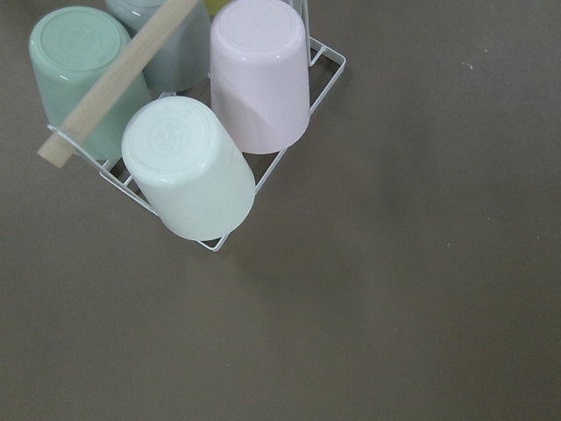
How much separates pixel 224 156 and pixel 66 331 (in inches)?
9.29

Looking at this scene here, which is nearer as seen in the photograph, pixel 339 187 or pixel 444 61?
pixel 339 187

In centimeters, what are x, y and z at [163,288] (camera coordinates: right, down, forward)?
(-10.3, 6.6, 35.9)

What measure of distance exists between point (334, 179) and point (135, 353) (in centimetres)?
23.4

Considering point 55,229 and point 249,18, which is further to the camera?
point 55,229

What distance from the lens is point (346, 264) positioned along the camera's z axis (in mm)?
366

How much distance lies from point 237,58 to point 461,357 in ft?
0.99

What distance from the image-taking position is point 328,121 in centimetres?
39.7

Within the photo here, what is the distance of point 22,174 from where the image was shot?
381mm

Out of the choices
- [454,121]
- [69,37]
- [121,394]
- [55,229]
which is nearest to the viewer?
[69,37]

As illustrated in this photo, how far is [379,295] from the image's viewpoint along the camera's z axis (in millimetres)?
361

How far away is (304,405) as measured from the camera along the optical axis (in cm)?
34.0

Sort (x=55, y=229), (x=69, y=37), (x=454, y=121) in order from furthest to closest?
(x=454, y=121) > (x=55, y=229) > (x=69, y=37)

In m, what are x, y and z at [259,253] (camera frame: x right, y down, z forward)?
(-0.020, 0.036, 0.368)

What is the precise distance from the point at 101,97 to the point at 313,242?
218 millimetres

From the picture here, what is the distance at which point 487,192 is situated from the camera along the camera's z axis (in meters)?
0.38

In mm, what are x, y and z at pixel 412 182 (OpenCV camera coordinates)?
(124, -28, 384)

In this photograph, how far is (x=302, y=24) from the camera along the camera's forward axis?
243 mm

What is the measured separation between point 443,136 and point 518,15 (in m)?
0.17

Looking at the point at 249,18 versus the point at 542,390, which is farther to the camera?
the point at 542,390

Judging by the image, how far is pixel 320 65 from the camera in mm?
409

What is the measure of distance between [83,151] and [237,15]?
11.7 cm

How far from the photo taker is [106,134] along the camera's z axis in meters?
0.27
